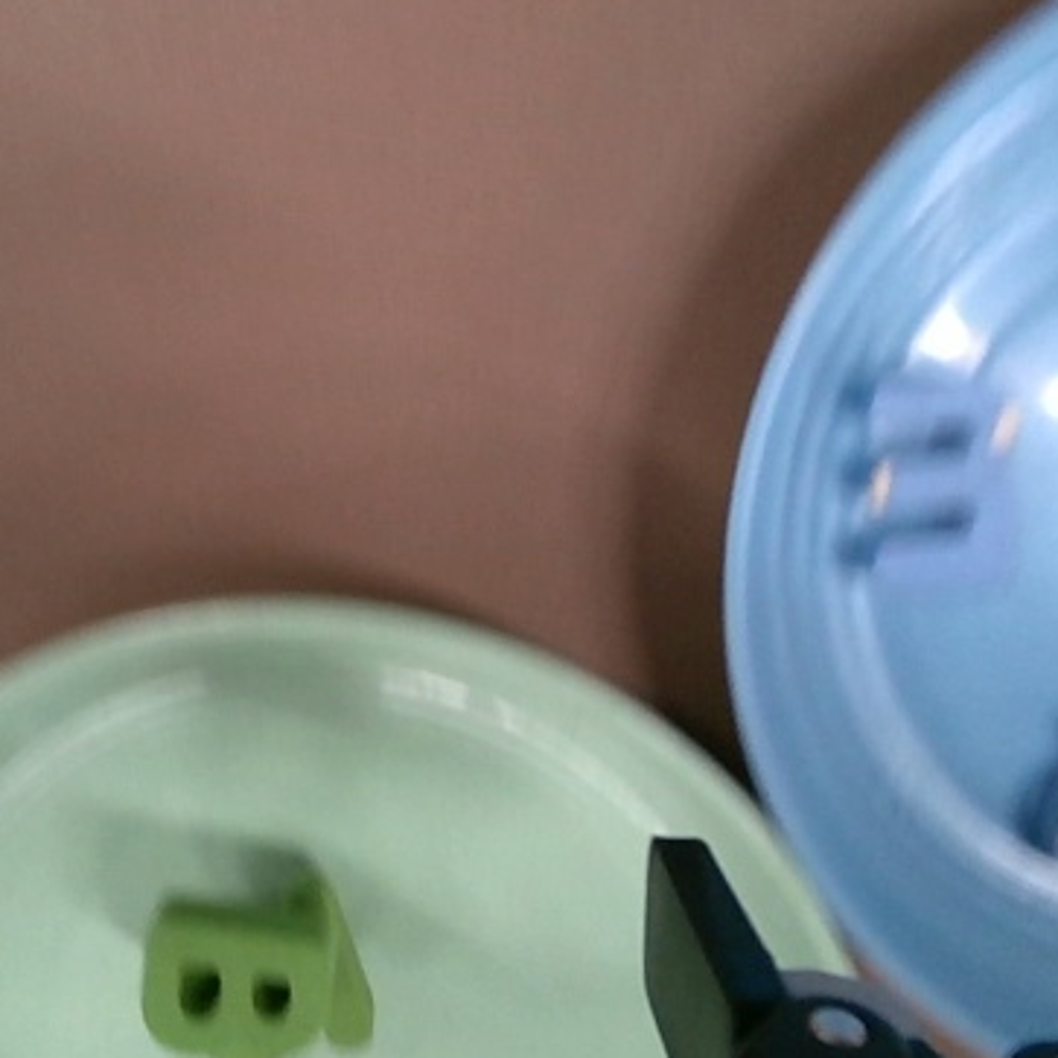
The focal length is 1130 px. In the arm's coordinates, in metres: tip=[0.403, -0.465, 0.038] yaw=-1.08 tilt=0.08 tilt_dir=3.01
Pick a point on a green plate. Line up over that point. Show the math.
Green plate: at (476, 794)
Going straight down, the gripper lands at: (341, 771)
Gap right in the image: about 0.025 m
Gap up in the image: about -0.003 m
Image right, in the arm's axes = (cos(yaw), sin(yaw)) = (cos(-1.08), sin(-1.08)) = (0.471, -0.882)
Image up, in the arm's axes = (-sin(yaw), cos(yaw)) = (0.882, 0.471)
Move = gap right * image right + gap up * image up = 0.025 * (0.471, -0.882) + (-0.003) * (0.882, 0.471) = (0.009, -0.023) m
Target = tip + move = (0.403, -0.465) + (0.009, -0.023) = (0.412, -0.488) m
Length of the move = sqrt(0.009^2 + (-0.023)^2) = 0.025 m
Lined up before moving (within 0.02 m)? 0.025 >= 0.02, so no
